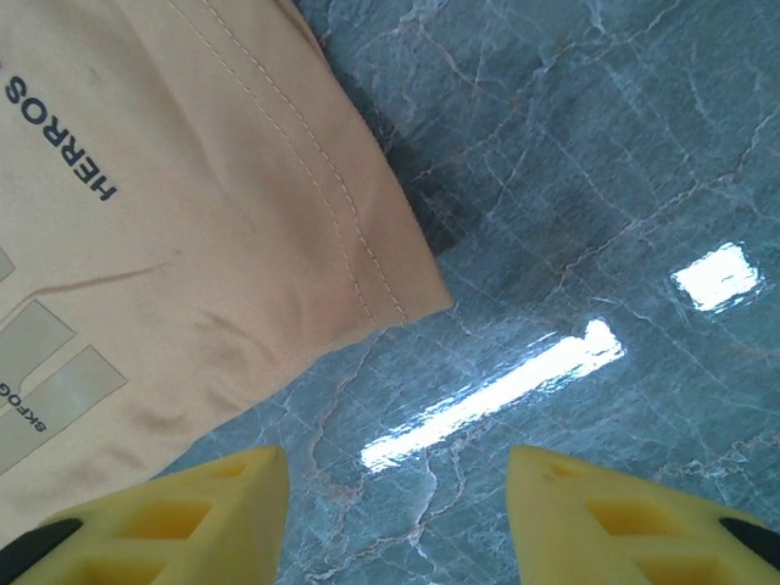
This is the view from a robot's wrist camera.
Question: In the gripper frame, how far must I translate up or down so I'm aligned with the printed lettering seen at (31, 102)?
Answer: Up 6.2 cm.

Question: Robot self-check: advance 3.8 cm in gripper direction; still short of the printed lettering seen at (31, 102)? Reply YES or NO.
Answer: YES.

Question: Test item: indicate whether the printed lettering seen at (31, 102) is located left or right of the gripper.
Answer: Left.

